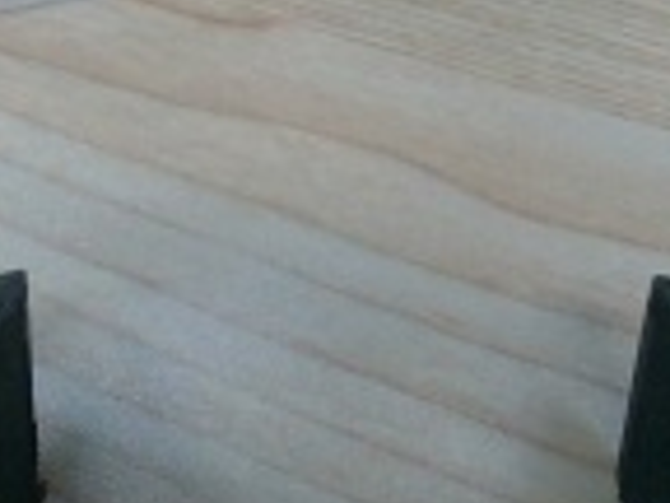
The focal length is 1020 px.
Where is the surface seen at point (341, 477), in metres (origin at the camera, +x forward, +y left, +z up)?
(0.109, -0.001, -0.024)

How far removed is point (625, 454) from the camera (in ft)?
0.356

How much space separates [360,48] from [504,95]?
0.020 metres

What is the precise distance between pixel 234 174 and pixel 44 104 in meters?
0.028

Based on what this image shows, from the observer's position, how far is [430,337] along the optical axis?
11.9cm

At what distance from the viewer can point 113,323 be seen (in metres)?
0.116

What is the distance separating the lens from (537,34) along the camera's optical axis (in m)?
0.144

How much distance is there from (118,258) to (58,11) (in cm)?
4.2

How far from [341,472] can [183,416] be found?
18mm

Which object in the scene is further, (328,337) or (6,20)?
(6,20)

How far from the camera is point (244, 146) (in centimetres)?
13.1

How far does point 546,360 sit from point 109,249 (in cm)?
5.3

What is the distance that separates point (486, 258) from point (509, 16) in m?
0.040

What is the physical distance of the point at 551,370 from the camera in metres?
0.118

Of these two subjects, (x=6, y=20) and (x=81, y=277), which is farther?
(x=6, y=20)

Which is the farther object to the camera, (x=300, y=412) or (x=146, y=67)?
(x=146, y=67)

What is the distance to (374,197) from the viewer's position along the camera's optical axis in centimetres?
12.8

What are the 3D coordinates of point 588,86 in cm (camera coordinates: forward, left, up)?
(14.0, -3.3, 2.2)

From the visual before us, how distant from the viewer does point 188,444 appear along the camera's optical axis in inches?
4.30

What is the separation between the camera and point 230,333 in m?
0.117

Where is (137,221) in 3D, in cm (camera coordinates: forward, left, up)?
(12.3, 2.5, 0.4)
